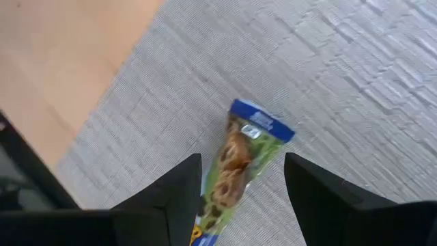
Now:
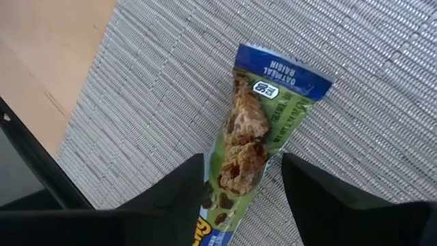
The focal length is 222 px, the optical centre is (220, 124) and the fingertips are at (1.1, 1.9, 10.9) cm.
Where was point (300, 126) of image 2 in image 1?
[273, 159]
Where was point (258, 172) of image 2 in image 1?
[241, 190]
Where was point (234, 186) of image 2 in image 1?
[223, 200]
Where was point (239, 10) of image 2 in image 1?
[234, 69]
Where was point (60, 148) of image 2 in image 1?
[61, 160]
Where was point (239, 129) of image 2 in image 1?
[230, 158]
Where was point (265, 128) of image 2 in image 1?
[249, 159]
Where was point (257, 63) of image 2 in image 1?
[246, 112]
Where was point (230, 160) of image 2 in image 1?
[222, 180]
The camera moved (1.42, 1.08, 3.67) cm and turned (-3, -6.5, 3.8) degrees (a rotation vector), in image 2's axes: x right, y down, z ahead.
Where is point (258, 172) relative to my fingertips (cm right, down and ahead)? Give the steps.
Same point in image 1: (241, 190)
Lens distortion: small
With the camera's turn undone = (241, 190) rotated by (3, 6.5, -3.8) degrees = (270, 176)
Disparity in x = 270 - 258 = 12 px
Pixels from centre = 270 - 220 = 50 px
Depth = (focal length · move right - pixels from centre · move ahead) / disparity = (222 · 1.42 - 50 · 3.67) / 12 = (315.24 - 183.5) / 12 = 131.74 / 12 = 11.0 cm
Right of the camera = (x - centre x) · depth / focal length = (258 - 220) · 11.0 / 222 = 1.9 cm
Down from the camera = (y - centre y) · depth / focal length = (172 - 124) · 11.0 / 222 = 2.4 cm
From the fingertips = (right, down, depth) - fingertips = (1.9, 2.4, 11.0) - (1.1, 1.9, 10.9) = (0.8, 0.5, 0.1) cm
Would the fingertips close on that exact spot? yes
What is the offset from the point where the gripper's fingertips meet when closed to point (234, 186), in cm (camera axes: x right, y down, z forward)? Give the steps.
Same point in image 1: (223, 200)
Lens distortion: small
With the camera's turn undone = (223, 200) rotated by (3, 6.5, -3.8) degrees = (253, 187)
Disparity in x = 253 - 234 = 19 px
Pixels from centre = 253 - 220 = 33 px
Depth = (focal length · move right - pixels from centre · move ahead) / disparity = (222 · 1.42 - 33 · 3.67) / 19 = (315.24 - 121.11) / 19 = 194.13 / 19 = 10.2 cm
Right of the camera = (x - centre x) · depth / focal length = (234 - 220) · 10.2 / 222 = 0.6 cm
Down from the camera = (y - centre y) · depth / focal length = (186 - 124) · 10.2 / 222 = 2.8 cm
From the fingertips = (right, down, depth) - fingertips = (0.6, 2.8, 10.2) - (1.1, 1.9, 10.9) = (-0.5, 0.9, -0.7) cm
Would the fingertips close on that exact spot? yes
